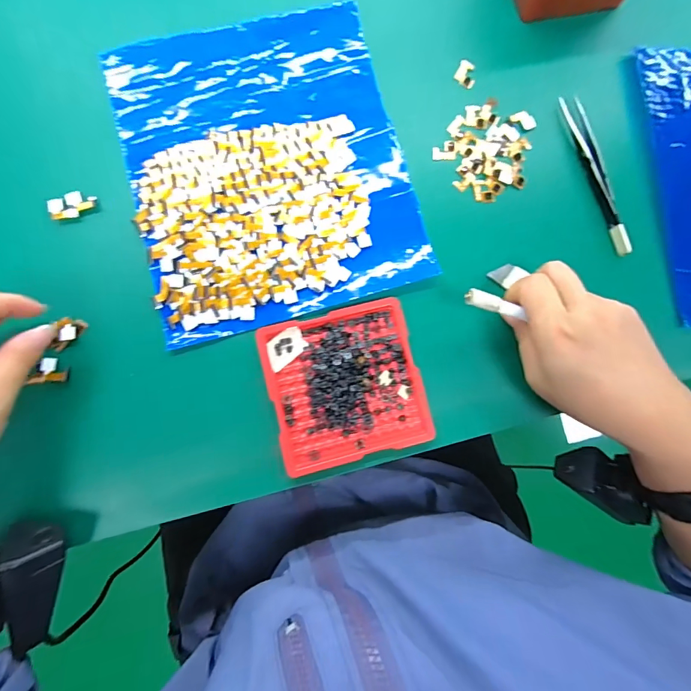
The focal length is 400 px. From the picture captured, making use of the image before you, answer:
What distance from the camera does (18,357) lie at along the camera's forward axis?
0.741 ft

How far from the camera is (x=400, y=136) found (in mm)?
302

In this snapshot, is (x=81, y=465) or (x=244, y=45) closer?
(x=81, y=465)

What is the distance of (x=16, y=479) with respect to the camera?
0.259 meters

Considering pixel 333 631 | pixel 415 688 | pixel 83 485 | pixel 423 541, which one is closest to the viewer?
pixel 415 688

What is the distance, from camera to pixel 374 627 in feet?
0.701

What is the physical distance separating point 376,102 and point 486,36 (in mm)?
106

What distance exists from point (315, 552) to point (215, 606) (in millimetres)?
113

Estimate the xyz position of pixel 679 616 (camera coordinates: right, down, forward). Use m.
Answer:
(0.177, 0.144, 0.213)

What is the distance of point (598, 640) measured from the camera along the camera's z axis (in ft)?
0.702

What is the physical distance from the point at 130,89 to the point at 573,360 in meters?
0.359

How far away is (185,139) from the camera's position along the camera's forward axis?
295 mm

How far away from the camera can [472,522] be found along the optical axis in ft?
1.021

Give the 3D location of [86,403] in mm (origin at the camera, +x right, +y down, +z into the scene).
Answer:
(-173, 39, 268)

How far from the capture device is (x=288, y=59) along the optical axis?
30.3 centimetres

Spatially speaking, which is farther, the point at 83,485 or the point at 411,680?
the point at 83,485

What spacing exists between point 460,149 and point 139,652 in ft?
2.063

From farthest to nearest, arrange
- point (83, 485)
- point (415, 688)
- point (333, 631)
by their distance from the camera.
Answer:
point (83, 485) → point (333, 631) → point (415, 688)

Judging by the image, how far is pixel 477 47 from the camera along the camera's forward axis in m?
0.313

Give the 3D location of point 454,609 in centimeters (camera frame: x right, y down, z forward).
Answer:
(6.4, 15.3, 23.4)

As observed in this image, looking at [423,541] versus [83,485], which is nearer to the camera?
[83,485]

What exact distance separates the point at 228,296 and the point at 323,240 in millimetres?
78

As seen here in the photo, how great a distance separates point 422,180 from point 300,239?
0.102m
